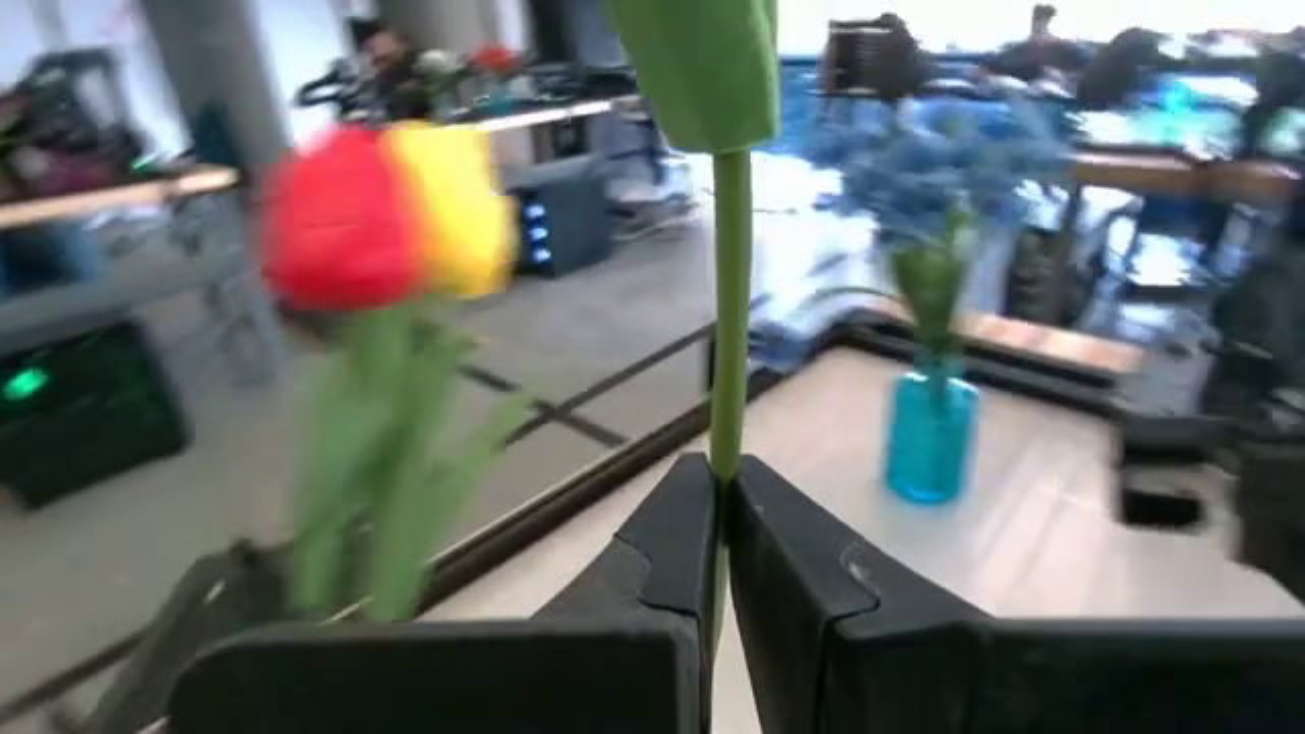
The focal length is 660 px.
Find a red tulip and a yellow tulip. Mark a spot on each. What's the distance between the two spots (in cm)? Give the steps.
Red tulip: pixel (341, 227), depth ≈ 16.5 cm
Yellow tulip: pixel (441, 155), depth ≈ 18.8 cm
Difference across the image ≈ 3.1 cm
Depth difference = 18.8 - 16.5 = 2.3 cm
Total distance = sqrt(difference across the image^2 + depth difference^2) = sqrt(3.1^2 + 2.3^2) = 3.9 cm
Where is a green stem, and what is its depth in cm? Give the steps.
Location: (731, 164)
Edges: (728, 482), (733, 152)
Apparent size = sqrt((733 - 728)^2 + (482 - 152)^2) = 330 px
True size ≈ 4.7 cm
Distance = focal length * true size / apparent size = 660 * 4.7 / 330 = 9.4 cm
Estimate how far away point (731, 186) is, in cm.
9.0
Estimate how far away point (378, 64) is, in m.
3.534
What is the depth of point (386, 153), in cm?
17.6
